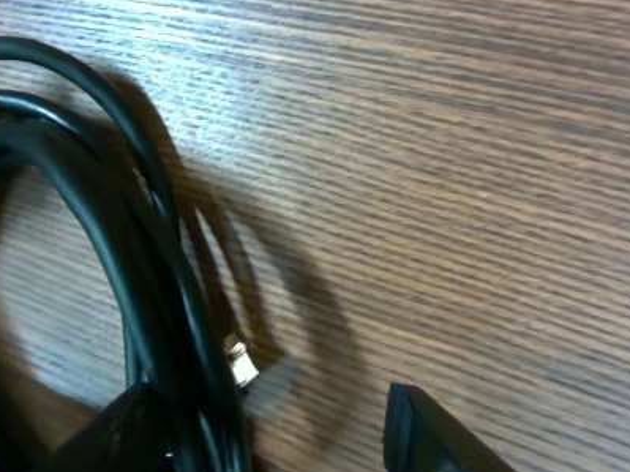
How far apart, point to point, are the spot at pixel 291,139 and the spot at pixel 619,378 in millimeters? Roughly is fine.
=> 84 mm
Straight-line distance, the spot at pixel 446,395 to the spot at pixel 534,401 in millimeters? Roughly is fine.
=> 18 mm
How far does the camera sit from the spot at pixel 534,401 in millimeters? Roughly is fine.
=> 112 mm
